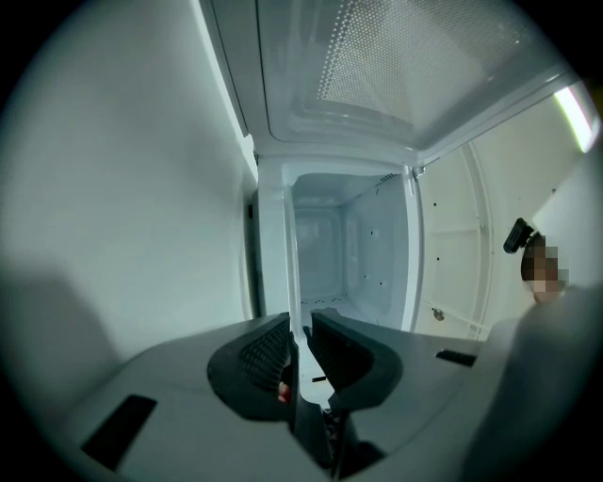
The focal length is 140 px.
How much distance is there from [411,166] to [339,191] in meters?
0.172

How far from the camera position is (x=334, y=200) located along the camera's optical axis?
38.6 cm

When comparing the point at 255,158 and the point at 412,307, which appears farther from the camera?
the point at 412,307

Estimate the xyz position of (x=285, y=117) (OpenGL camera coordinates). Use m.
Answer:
(-0.014, 0.101, -0.093)

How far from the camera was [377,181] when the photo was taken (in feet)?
0.719

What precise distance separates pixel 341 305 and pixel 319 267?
131 mm

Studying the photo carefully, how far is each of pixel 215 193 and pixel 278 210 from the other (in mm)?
70

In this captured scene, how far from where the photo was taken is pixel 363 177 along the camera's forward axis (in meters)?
0.219

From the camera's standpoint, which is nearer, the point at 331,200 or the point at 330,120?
the point at 330,120

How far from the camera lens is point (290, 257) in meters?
0.159

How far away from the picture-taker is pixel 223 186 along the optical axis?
0.112m

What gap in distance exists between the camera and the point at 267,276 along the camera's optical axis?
0.157m

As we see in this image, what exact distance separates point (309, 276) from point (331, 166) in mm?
342

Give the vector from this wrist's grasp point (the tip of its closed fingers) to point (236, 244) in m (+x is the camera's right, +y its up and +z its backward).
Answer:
(-0.077, 0.051, -0.029)

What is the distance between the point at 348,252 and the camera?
16.17 inches

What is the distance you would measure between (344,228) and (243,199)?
329 mm

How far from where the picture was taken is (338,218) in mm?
433

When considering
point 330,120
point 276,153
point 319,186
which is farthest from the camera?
point 319,186

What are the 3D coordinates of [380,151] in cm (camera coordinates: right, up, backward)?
(8.9, 10.5, -13.6)

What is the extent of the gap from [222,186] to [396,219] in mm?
242

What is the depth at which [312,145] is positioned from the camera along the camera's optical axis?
130mm

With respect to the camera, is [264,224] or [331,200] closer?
[264,224]

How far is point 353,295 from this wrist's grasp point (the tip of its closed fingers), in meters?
0.334

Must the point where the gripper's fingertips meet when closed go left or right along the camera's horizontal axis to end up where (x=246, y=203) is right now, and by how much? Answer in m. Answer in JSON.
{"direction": "left", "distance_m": 0.079}

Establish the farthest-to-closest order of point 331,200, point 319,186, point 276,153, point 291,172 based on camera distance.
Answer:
point 331,200, point 319,186, point 291,172, point 276,153

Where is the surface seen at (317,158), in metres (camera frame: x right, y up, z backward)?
(0.018, 0.097, -0.151)

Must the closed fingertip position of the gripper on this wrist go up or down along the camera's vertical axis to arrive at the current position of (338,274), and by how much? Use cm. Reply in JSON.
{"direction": "down", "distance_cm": 5.2}
